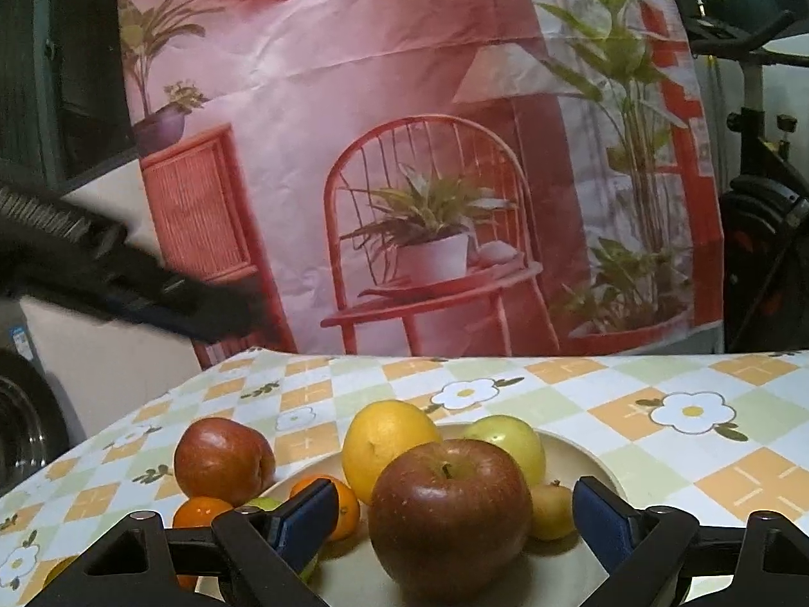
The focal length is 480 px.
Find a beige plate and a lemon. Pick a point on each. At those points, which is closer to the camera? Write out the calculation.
Beige plate: at (550, 580), depth ≈ 18.0 cm
Lemon: at (386, 429), depth ≈ 23.2 cm
Depths: 18.0 < 23.2
Closer to the camera: beige plate
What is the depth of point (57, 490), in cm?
36.1
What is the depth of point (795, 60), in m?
0.79
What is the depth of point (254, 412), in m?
0.45
